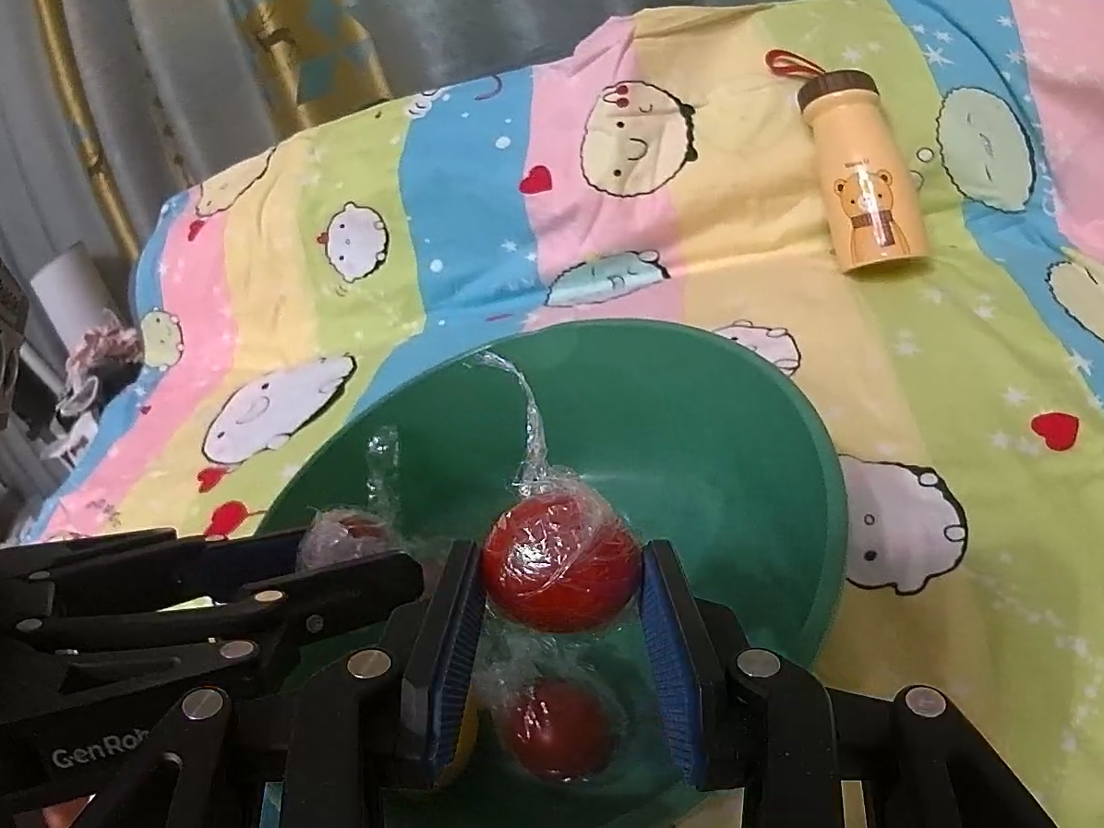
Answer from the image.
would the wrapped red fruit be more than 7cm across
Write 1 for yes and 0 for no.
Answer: 0
